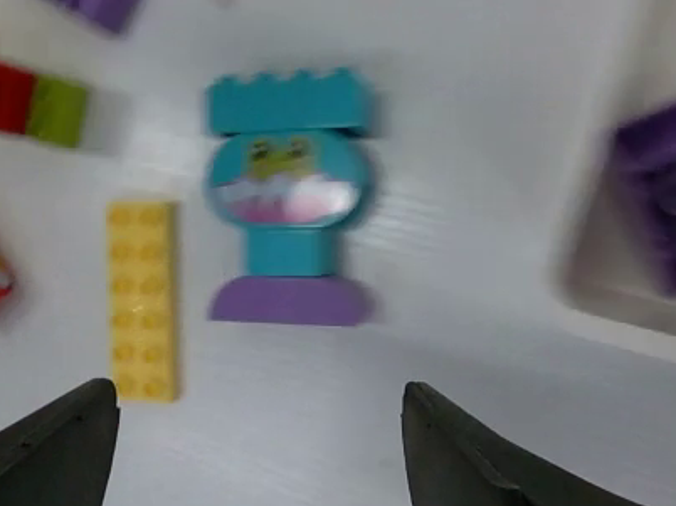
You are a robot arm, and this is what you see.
Input: To reach the purple lego at (673, 160), which is stationary, would the yellow brick at (142, 244) move closer to the camera or farther from the camera?
Output: Closer
Input: The yellow brick at (142, 244) is where the purple lego at (673, 160) has to end up. Which way does it move, left or right?
Output: Left
Input: Vertically in the frame, which direction is the yellow brick at (142, 244) from the purple lego at (673, 160): down or up?
Output: Down
